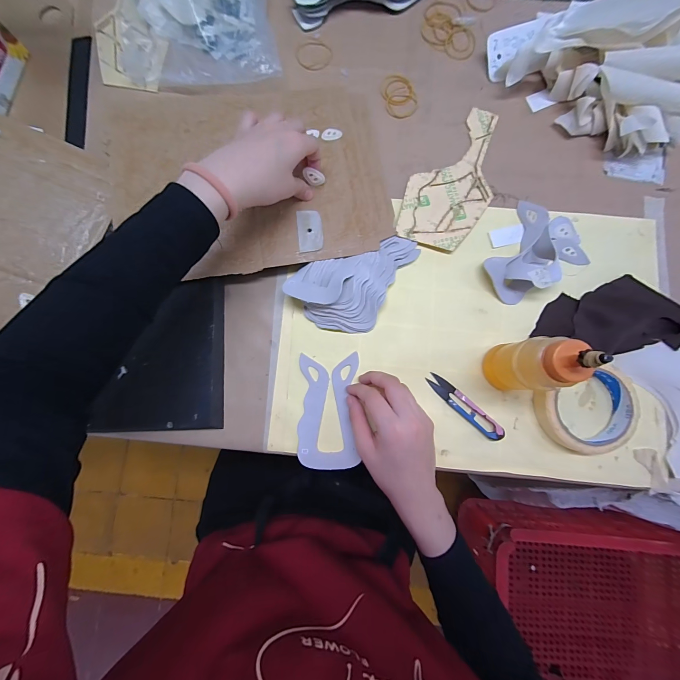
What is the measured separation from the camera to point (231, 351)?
359 millimetres

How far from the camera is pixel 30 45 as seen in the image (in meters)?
0.398

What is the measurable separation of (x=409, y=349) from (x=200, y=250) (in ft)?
0.793

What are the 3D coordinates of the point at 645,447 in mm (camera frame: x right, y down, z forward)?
(340, 119, 335)

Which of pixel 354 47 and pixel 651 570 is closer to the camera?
pixel 354 47

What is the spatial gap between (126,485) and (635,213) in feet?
4.621

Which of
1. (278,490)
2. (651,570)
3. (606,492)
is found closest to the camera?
(606,492)

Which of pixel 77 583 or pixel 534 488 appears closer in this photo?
pixel 534 488

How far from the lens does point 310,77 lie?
0.395 m

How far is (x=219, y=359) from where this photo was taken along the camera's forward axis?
1.137ft

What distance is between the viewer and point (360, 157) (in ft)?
1.235

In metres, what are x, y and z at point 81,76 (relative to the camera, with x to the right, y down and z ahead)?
(-0.340, -0.347, 0.397)

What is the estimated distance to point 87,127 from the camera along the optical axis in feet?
1.254

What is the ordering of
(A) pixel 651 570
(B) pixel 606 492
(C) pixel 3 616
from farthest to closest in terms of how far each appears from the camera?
1. (A) pixel 651 570
2. (B) pixel 606 492
3. (C) pixel 3 616

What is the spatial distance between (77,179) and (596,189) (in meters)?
0.632

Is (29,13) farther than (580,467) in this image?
Yes

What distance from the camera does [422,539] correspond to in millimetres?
298

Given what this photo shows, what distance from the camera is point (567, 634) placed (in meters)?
0.646

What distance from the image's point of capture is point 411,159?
1.246 ft

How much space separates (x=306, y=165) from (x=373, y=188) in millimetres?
84

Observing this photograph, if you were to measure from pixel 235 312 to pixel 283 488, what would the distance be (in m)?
0.330

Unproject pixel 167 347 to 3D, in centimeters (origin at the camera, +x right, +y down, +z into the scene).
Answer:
(-18.9, 0.9, 33.0)

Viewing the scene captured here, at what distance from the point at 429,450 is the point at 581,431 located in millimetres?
179
